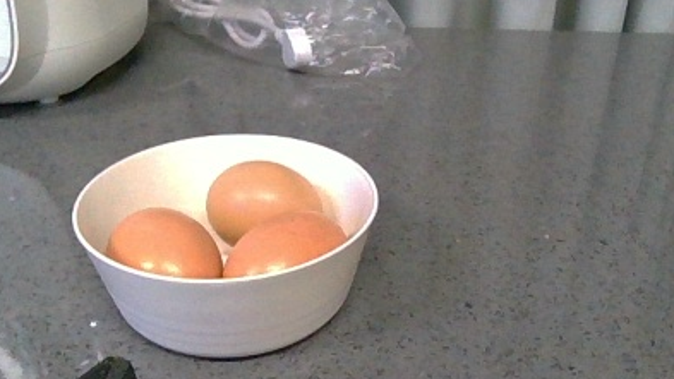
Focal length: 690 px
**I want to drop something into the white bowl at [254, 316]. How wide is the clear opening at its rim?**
Around 11.3cm.

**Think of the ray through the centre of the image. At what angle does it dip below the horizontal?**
Around 28 degrees.

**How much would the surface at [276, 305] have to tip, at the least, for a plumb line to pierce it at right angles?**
Around 75 degrees.

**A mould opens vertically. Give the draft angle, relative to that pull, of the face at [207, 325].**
Around 16 degrees.

